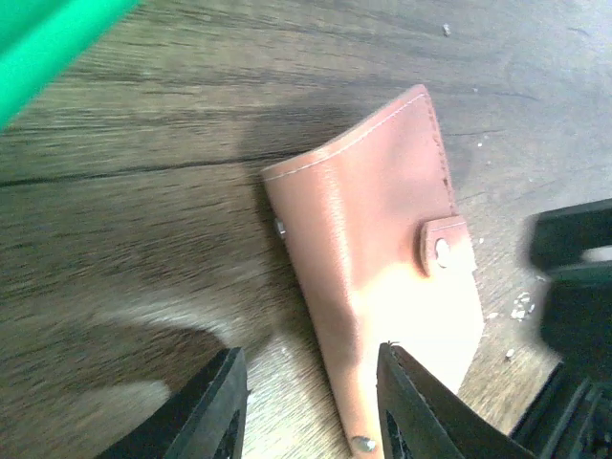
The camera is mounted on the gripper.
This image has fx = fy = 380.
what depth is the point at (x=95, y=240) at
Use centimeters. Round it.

Close to 8 cm.

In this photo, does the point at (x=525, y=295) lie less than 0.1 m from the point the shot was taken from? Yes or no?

no

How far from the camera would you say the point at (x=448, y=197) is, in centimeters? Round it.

Roughly 14 cm from the viewpoint.

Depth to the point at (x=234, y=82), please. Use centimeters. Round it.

Approximately 10 cm.

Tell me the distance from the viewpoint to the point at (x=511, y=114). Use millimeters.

About 219 mm.

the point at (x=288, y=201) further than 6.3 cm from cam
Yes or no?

yes

